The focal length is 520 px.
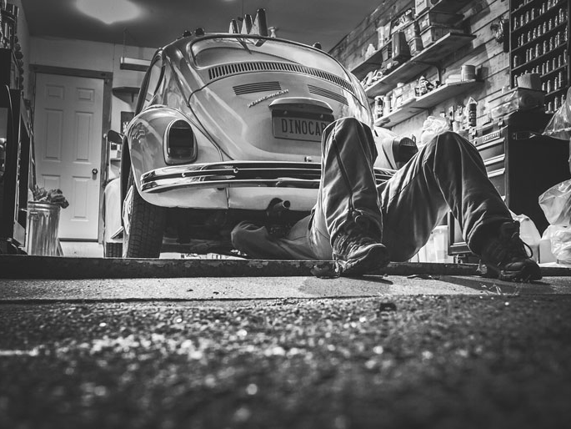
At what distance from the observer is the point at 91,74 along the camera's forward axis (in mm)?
8766

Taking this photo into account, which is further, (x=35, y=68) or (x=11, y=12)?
(x=35, y=68)

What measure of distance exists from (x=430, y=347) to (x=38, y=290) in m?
0.90

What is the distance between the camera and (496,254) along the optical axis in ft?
4.77

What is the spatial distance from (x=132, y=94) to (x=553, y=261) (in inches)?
290

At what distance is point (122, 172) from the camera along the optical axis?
9.22 feet

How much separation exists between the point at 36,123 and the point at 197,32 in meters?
6.74

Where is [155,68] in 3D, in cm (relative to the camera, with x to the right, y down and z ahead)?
(-75, -83, 298)

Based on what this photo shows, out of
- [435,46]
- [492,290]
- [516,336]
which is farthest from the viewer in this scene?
[435,46]

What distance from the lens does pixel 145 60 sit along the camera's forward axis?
25.2 ft

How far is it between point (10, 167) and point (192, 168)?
4.00 ft

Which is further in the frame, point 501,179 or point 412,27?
point 412,27

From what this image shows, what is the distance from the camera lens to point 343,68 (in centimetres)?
301

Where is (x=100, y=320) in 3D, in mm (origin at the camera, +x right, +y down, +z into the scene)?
(-229, 130, 641)

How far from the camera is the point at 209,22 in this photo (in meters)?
8.24

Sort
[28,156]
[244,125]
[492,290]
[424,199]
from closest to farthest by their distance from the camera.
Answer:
1. [492,290]
2. [424,199]
3. [244,125]
4. [28,156]

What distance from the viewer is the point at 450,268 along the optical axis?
1713mm

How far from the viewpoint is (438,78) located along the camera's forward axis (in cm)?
630

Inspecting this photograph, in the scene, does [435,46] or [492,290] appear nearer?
[492,290]

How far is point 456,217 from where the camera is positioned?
1.63 meters

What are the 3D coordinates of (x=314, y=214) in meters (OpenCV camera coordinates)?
(0.11, 0.00, 2.03)

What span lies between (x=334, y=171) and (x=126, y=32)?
7920 millimetres

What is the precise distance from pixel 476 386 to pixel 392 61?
6648 millimetres
